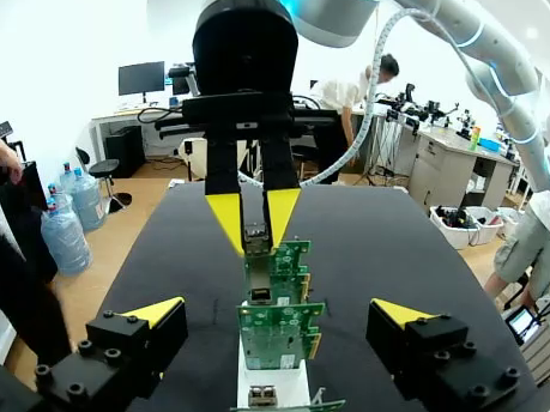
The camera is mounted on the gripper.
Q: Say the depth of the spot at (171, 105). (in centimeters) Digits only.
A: 214.2
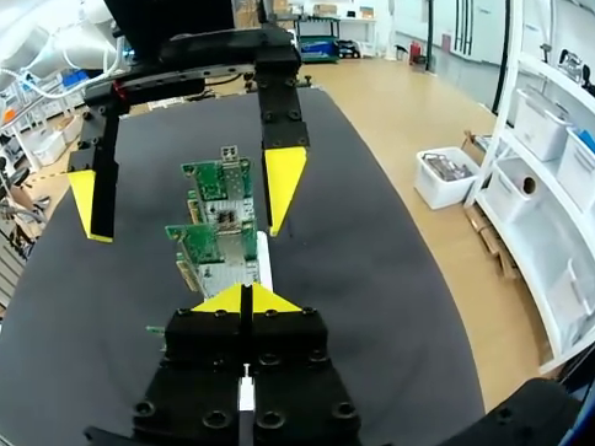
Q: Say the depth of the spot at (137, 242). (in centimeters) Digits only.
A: 34.3
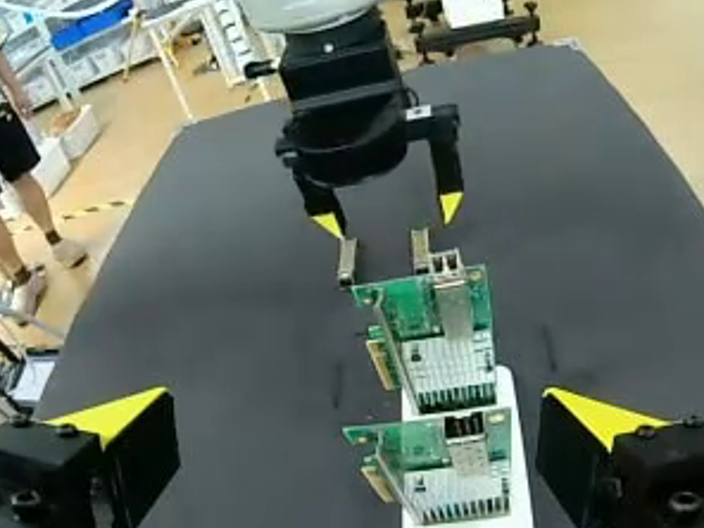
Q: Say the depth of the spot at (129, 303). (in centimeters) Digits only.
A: 52.1
